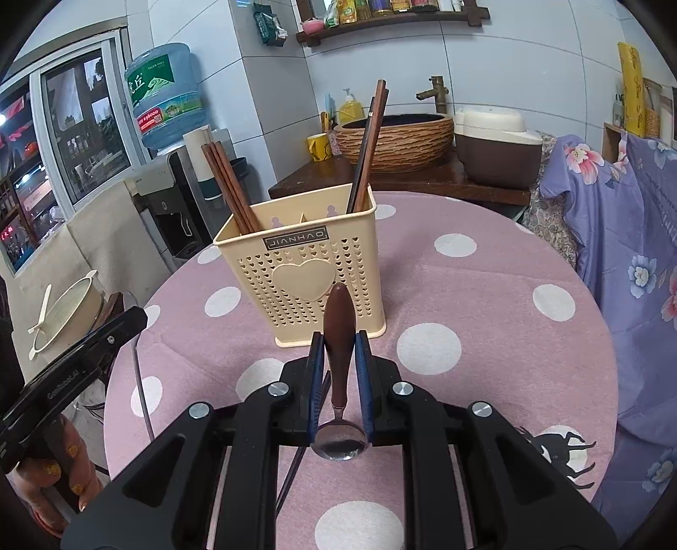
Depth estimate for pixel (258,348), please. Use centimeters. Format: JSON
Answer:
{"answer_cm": 30.4}
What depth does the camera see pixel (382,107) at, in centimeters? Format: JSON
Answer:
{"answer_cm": 21.0}
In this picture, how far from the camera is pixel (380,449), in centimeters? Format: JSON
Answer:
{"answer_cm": 18.7}
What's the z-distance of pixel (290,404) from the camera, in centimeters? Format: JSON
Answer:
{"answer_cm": 7.6}
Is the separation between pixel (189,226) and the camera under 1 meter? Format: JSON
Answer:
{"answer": true}
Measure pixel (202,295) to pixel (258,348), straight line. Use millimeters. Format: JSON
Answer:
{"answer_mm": 193}
